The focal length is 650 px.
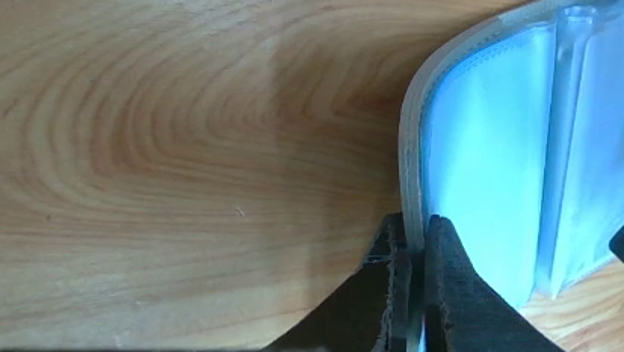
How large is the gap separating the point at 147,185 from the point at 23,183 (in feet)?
0.065

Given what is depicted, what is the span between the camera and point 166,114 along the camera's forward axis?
120mm

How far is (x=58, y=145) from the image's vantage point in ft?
0.371

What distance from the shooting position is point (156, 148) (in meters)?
0.122

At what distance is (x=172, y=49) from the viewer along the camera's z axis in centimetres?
11.4

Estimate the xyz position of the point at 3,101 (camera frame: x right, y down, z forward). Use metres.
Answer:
(-0.045, -0.011, 0.106)

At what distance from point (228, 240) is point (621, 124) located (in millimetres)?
120

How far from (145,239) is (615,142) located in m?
0.135

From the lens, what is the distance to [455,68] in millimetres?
137

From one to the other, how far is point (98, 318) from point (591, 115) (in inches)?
5.15

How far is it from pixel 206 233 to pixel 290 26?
1.75 inches

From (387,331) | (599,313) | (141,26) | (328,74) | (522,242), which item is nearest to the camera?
(387,331)

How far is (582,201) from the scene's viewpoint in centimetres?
18.8

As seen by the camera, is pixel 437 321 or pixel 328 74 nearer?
pixel 437 321

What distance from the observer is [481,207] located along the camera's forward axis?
162 millimetres

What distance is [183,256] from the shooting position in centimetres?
13.6

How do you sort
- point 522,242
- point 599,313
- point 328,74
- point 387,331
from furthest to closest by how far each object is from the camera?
1. point 599,313
2. point 522,242
3. point 328,74
4. point 387,331

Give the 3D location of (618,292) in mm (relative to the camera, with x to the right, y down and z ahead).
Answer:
(128, 49, 257)

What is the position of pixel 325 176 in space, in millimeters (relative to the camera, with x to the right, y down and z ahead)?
(3, 0, 145)

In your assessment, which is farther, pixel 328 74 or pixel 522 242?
pixel 522 242

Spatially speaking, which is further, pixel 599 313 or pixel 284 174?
pixel 599 313

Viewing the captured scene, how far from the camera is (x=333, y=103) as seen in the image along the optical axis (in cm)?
13.6

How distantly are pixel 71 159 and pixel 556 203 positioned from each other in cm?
12.8
